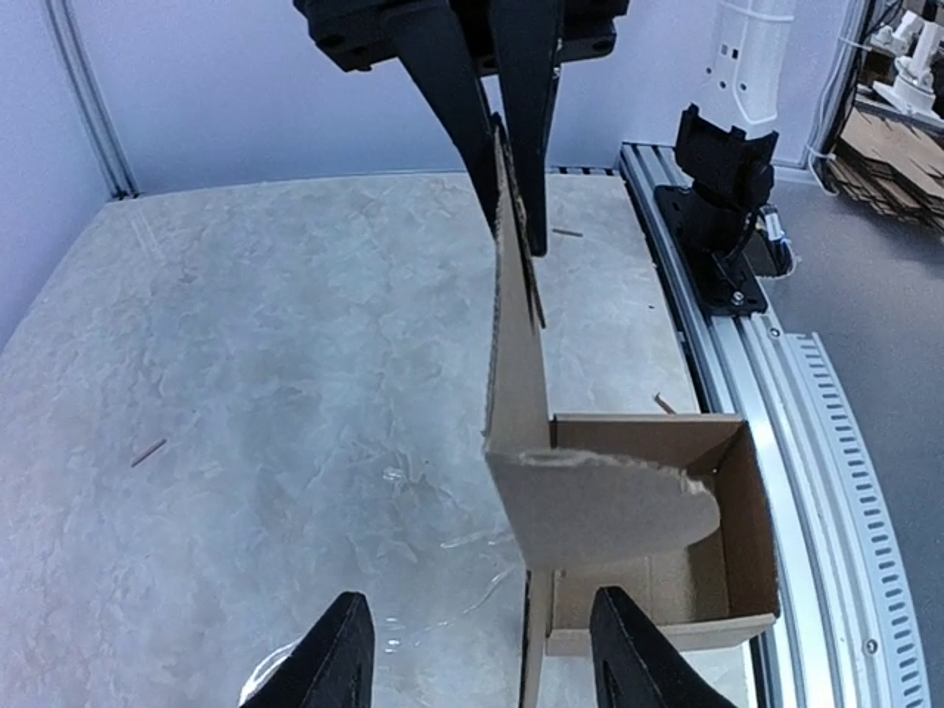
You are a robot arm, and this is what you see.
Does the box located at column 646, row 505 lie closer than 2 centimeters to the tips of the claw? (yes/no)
no
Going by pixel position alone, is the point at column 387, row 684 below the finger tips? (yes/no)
yes
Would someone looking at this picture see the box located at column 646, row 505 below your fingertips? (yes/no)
no
